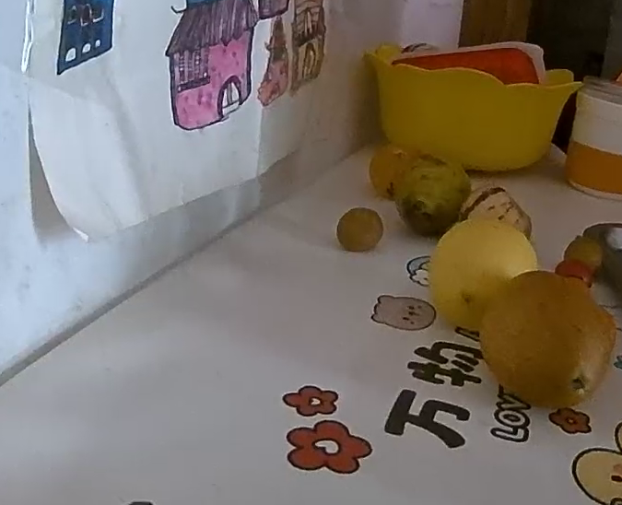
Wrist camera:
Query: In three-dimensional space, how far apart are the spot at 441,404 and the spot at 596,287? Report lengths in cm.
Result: 18.9 cm
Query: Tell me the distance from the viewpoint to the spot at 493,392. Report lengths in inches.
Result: 11.3 in
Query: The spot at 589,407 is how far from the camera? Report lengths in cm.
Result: 27.8 cm
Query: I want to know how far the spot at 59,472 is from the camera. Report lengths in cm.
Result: 21.5 cm
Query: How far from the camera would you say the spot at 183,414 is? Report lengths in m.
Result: 0.256 m
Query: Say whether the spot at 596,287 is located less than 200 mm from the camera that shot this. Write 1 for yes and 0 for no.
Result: 0
